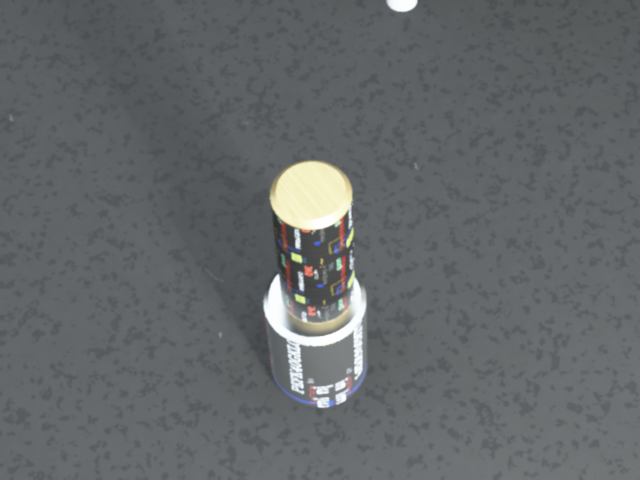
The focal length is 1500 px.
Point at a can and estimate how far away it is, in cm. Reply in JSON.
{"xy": [314, 240], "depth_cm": 97.0}
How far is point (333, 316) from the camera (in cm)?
106.1
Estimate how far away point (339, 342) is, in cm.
107.0
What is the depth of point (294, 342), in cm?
106.8
